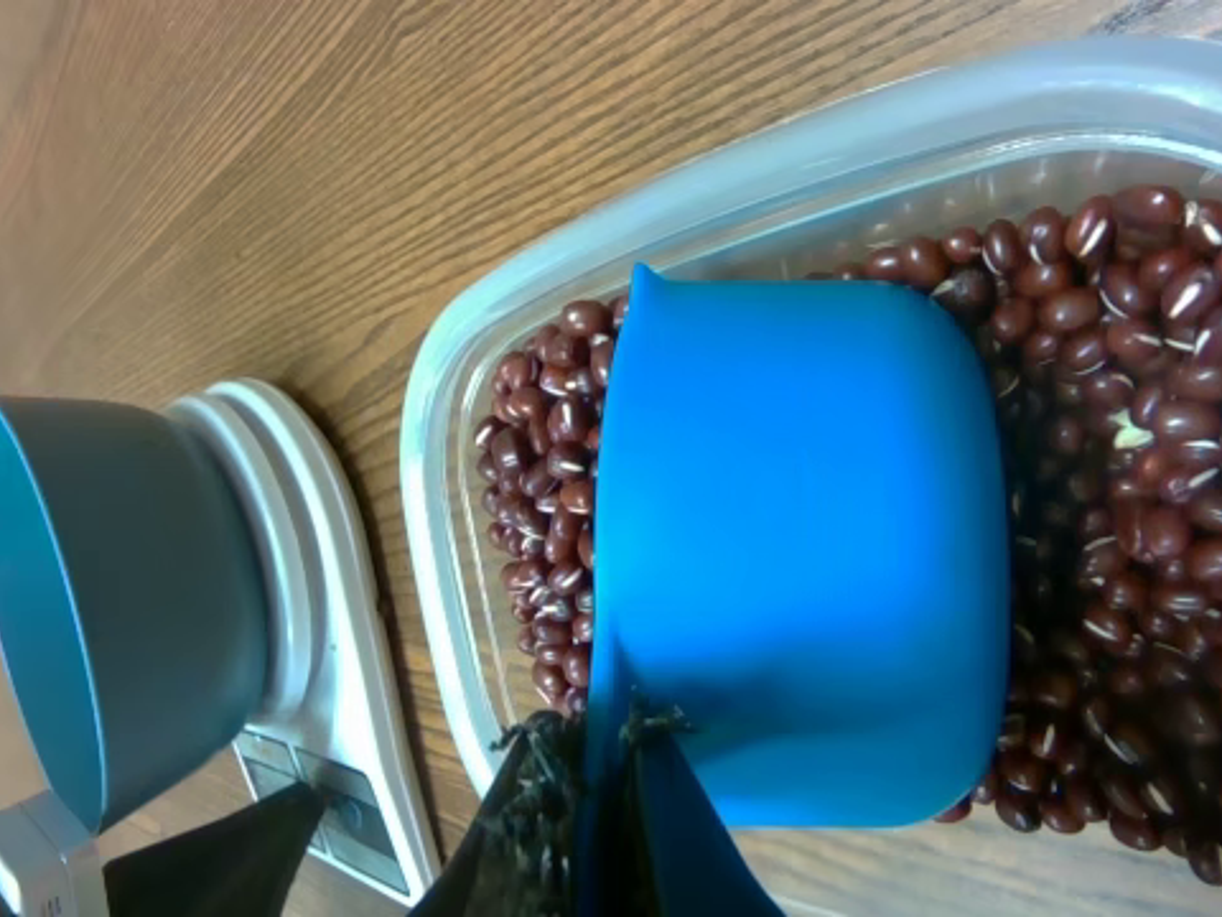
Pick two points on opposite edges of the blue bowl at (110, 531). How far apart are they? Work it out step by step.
Actual size ≈ 13.8 cm
Edges: (78, 401), (173, 782)
Size in the image = √((173 − 78)² + (782 − 401)²) = 393 px
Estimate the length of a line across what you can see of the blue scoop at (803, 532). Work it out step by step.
Actual size ≈ 6.7 cm
Edges: (792, 826), (814, 284)
Size in the image = √((814 − 792)² + (826 − 284)²) = 542 px
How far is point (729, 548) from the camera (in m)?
0.089
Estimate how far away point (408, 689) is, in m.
0.325
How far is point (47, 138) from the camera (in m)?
0.532
